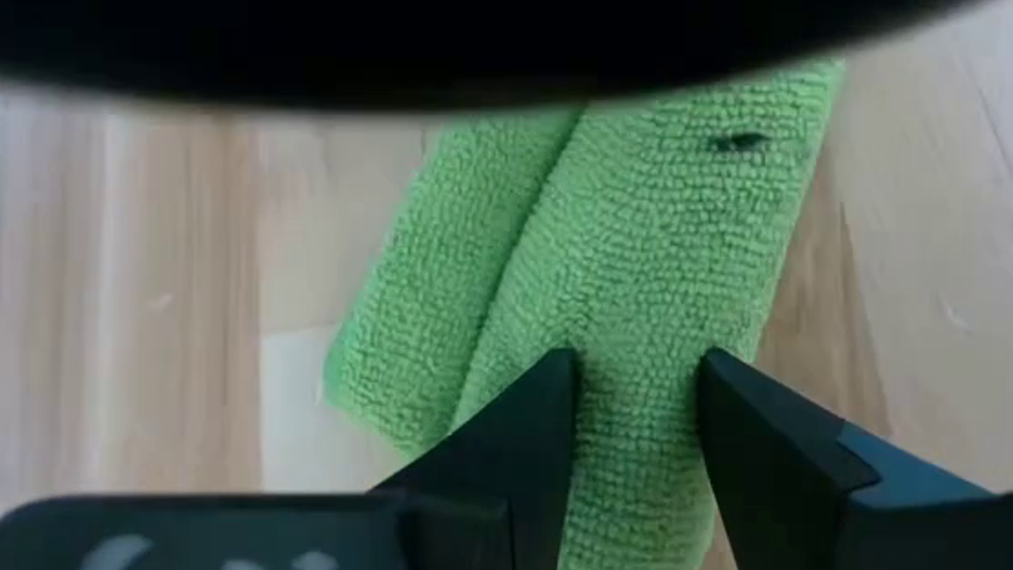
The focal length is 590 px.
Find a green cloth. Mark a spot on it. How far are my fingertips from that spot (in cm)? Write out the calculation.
Where the fingertips would meet: at (628, 376), depth ≈ 11.0 cm
Green cloth: at (594, 224), depth ≈ 11.3 cm
Forward = object depth − fingertip depth = 11.3 − 11.0 = 0.3 cm
Right of the fingertips ≈ -0.6 cm
Down from the fingertips ≈ -2.8 cm
Distance = √(forward² + right² + down²) = √(0.3² + (-0.6)² + (-2.8)²) = 2.9 cm
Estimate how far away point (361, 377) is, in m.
0.121
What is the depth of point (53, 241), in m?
0.160
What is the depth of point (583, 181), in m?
0.117
